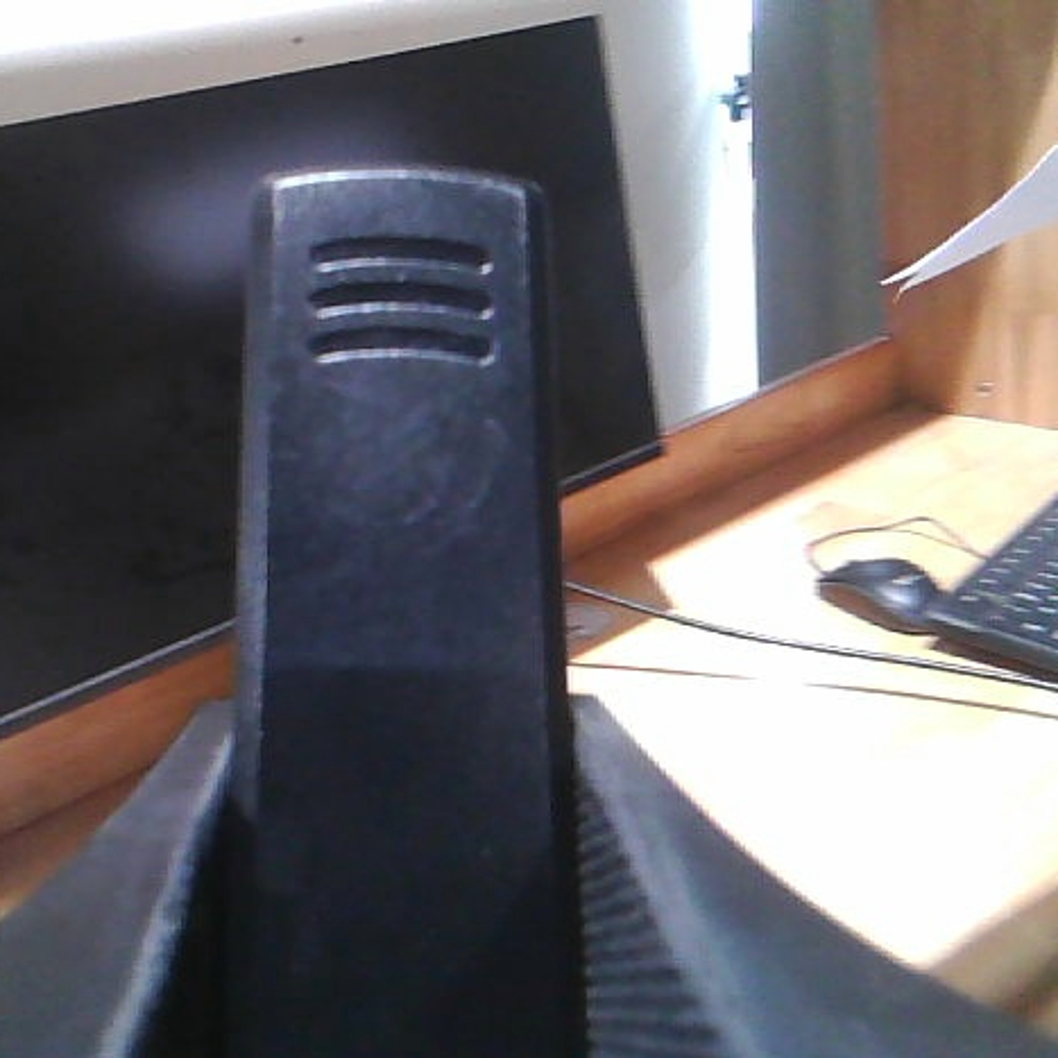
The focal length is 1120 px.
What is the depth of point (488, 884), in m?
0.082
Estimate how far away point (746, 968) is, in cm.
6.5
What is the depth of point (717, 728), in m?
0.771
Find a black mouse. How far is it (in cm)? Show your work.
Location: (882, 590)
Edges: (818, 579), (932, 601)
Size in the image = sqrt((932 - 818)^2 + (601 - 579)^2) = 116 px
Real size ≈ 9.0 cm
Distance = focal length * real size / size in the image = 1120 * 9.0 / 116 = 86.9 cm
